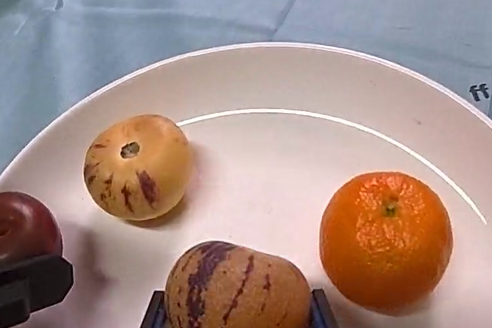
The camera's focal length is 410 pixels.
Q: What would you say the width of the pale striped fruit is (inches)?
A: ~1.8 inches
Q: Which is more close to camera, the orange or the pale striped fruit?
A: the orange
